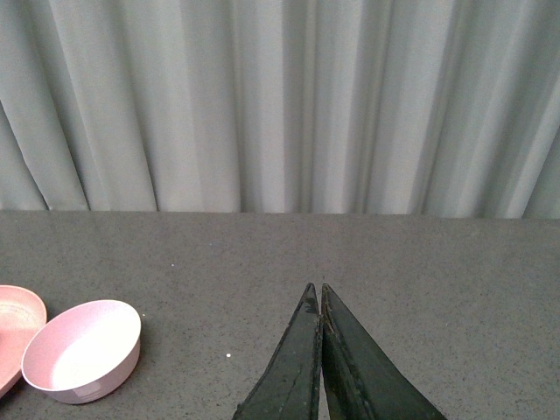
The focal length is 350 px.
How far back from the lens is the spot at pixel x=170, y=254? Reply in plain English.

The range from the camera to the spot at pixel x=170, y=254 is 60 centimetres.

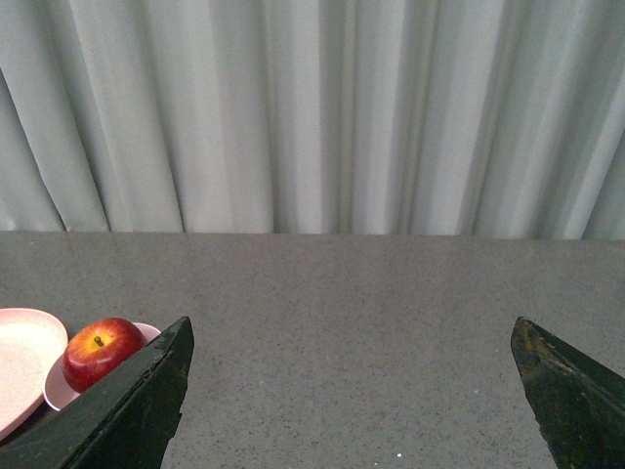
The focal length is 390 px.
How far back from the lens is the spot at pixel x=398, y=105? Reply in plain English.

The range from the camera to the spot at pixel x=398, y=105 is 63 centimetres.

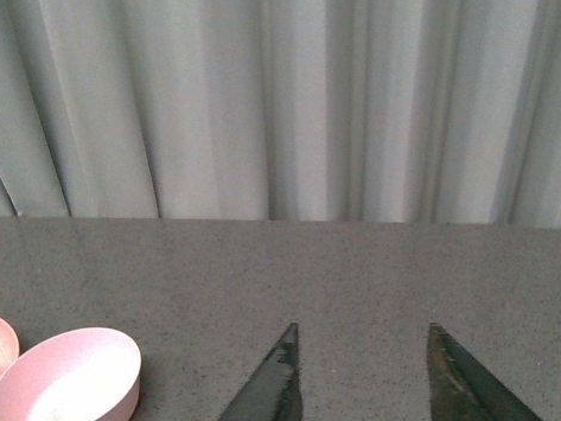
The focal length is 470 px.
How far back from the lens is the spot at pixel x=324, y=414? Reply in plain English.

The range from the camera to the spot at pixel x=324, y=414 is 42 centimetres.

